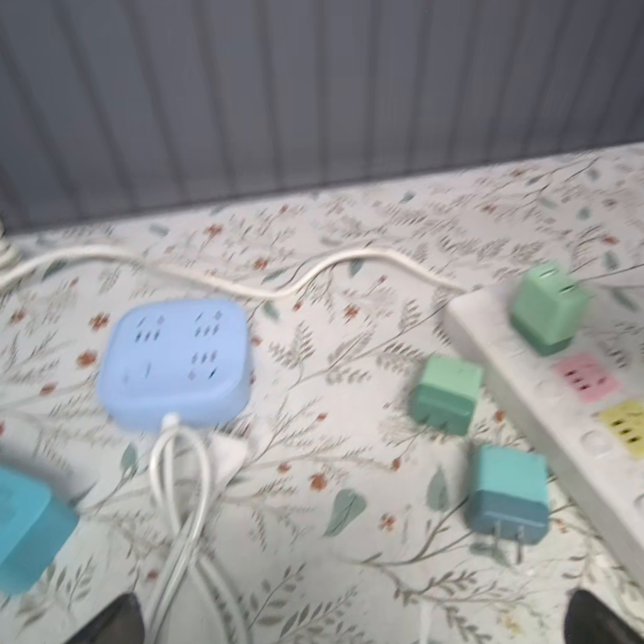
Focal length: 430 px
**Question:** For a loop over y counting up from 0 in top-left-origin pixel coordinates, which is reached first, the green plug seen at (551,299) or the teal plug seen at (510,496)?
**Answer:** The green plug.

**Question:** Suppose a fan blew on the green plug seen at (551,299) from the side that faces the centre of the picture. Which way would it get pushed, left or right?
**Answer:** Right.

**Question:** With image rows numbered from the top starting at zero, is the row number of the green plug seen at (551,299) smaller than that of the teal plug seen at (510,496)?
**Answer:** Yes.

